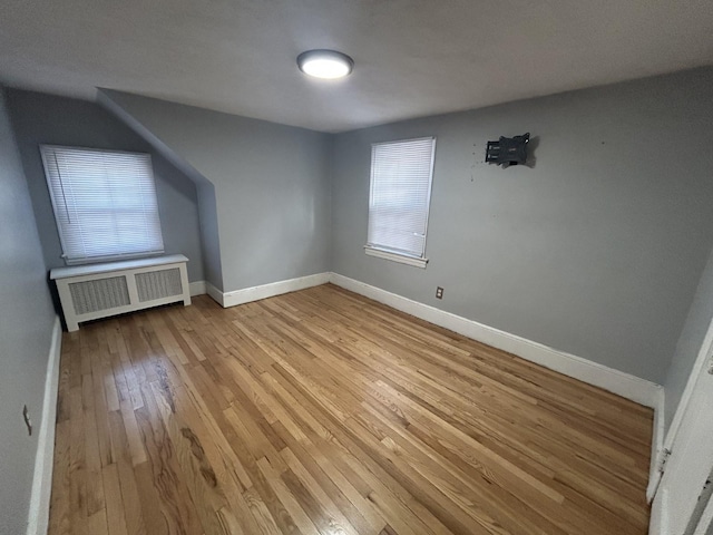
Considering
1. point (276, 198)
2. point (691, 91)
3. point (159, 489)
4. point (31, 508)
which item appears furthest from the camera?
point (276, 198)

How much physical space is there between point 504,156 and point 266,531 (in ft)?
9.58

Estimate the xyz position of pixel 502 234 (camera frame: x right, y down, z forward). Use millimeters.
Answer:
(1338, -300, 2523)

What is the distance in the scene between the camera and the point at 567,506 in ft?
4.38

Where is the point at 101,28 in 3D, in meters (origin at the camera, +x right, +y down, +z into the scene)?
(-1.28, -1.20, 1.39)

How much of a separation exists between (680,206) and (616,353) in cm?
109

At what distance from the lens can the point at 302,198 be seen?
388 centimetres

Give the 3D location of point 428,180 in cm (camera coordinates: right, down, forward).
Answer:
(78, -95, 299)

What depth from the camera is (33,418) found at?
1.41 m

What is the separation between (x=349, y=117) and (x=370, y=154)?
2.01ft

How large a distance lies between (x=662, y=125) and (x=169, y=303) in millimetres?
4742

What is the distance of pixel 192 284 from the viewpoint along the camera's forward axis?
3697 mm

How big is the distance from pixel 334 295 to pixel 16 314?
9.56 ft

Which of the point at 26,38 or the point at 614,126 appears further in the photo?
the point at 614,126

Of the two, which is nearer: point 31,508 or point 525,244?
point 31,508

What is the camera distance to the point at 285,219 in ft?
12.4

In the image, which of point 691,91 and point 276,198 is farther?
point 276,198

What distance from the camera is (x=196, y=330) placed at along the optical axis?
9.36 feet

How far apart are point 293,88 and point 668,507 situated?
311 cm

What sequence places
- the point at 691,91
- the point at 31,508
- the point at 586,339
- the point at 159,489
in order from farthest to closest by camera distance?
the point at 586,339
the point at 691,91
the point at 159,489
the point at 31,508

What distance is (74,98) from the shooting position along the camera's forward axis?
8.56ft

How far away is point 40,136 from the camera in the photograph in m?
2.54

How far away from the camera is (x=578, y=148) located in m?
2.05
